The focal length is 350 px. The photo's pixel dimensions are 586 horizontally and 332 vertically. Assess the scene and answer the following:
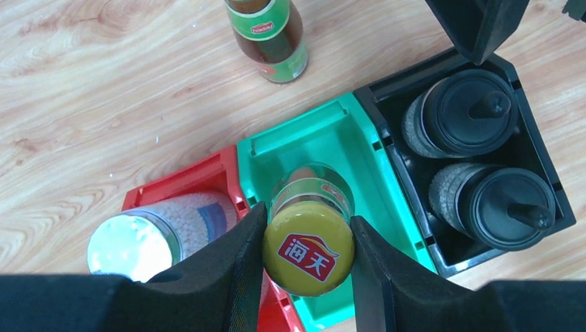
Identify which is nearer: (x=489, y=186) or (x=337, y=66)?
(x=489, y=186)

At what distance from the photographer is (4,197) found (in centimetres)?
40.1

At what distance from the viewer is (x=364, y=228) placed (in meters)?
0.121

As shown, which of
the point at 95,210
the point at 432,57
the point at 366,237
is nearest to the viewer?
the point at 366,237

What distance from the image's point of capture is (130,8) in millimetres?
380

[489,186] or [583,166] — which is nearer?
[489,186]

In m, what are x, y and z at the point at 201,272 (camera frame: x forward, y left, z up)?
(0.080, 0.021, -0.024)

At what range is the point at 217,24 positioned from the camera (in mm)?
371

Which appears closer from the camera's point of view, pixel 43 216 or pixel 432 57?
pixel 432 57

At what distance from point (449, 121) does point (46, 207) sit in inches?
16.44

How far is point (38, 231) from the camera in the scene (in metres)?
0.398

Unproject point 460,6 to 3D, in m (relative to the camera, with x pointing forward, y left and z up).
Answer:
(0.126, -0.062, 0.059)

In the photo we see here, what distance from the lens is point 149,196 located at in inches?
13.67

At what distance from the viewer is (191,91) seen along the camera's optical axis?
37.6cm

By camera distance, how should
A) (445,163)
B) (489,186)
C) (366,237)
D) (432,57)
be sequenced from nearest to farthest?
(366,237) → (489,186) → (432,57) → (445,163)

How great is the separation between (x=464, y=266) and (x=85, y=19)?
445mm

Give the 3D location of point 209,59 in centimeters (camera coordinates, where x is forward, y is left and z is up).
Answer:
(37.3, 8.7, 11.1)

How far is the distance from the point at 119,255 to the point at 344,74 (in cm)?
25.8

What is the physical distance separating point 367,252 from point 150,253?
17.0 cm

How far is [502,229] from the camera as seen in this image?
24.0 centimetres

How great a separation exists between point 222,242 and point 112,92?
34.4cm

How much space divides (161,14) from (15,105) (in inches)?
7.37

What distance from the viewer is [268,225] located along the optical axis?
12.3 cm
